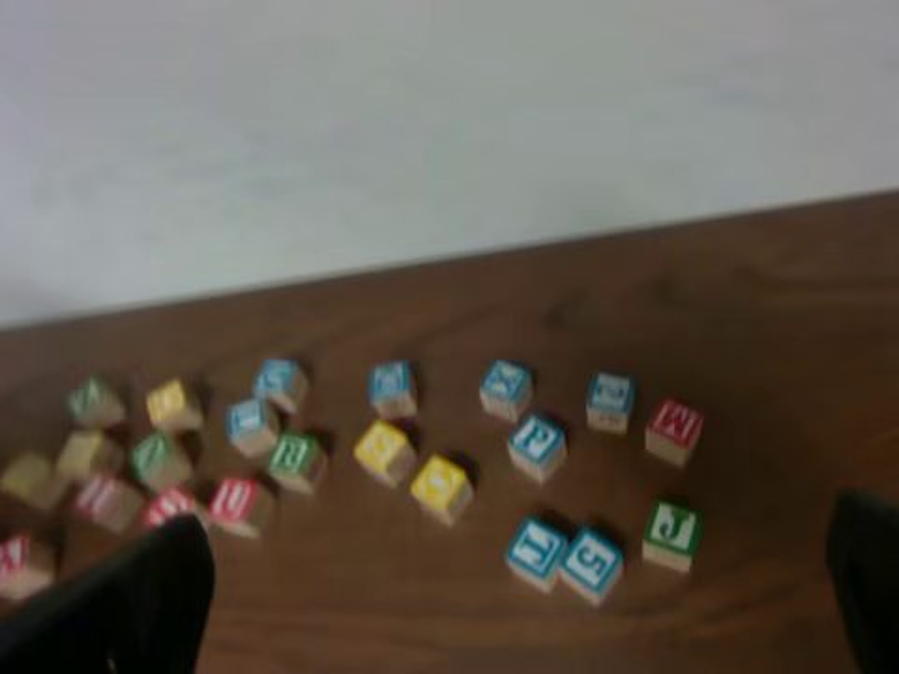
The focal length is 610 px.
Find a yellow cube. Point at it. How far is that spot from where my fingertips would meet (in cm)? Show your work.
Where the fingertips would meet: at (502, 557), depth ≈ 9.5 cm
Yellow cube: at (175, 410), depth ≈ 49.7 cm
Forward = object depth - fingertip depth = 49.7 - 9.5 = 40.2 cm
Right of the fingertips ≈ -27.0 cm
Down from the fingertips ≈ 2.9 cm
Straight-line distance = sqrt(forward^2 + right^2 + down^2) = sqrt(40.2^2 + (-27.0)^2 + 2.9^2) = 48.5 cm
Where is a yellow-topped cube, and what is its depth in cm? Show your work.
Position in the image: (441, 487)
Edge pixels: (420, 474), (466, 504)
Span in the image = sqrt((466 - 420)^2 + (504 - 474)^2) = 55 px
True span ≈ 3.8 cm
Distance = focal length * true span / span in the image = 610 * 3.8 / 55 = 42.1 cm
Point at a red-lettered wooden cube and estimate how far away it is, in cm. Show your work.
Position in the image: (673, 429)
Edge pixels: (660, 458), (686, 407)
Span in the image = sqrt((686 - 660)^2 + (458 - 407)^2) = 57 px
True span ≈ 4.0 cm
Distance = focal length * true span / span in the image = 610 * 4.0 / 57 = 42.8 cm
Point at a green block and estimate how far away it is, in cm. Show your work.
Position in the image: (673, 527)
Edge pixels: (650, 521), (697, 536)
Span in the image = sqrt((697 - 650)^2 + (536 - 521)^2) = 49 px
True span ≈ 2.9 cm
Distance = focal length * true span / span in the image = 610 * 2.9 / 49 = 36.1 cm
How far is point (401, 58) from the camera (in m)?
0.436
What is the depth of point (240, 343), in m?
0.570
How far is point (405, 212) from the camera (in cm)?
54.8
